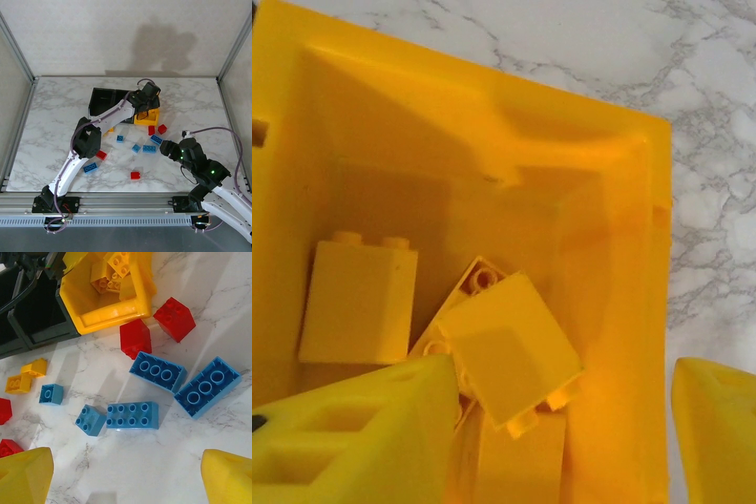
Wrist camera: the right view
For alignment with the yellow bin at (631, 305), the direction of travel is right.
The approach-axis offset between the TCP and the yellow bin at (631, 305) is 0.040 m.
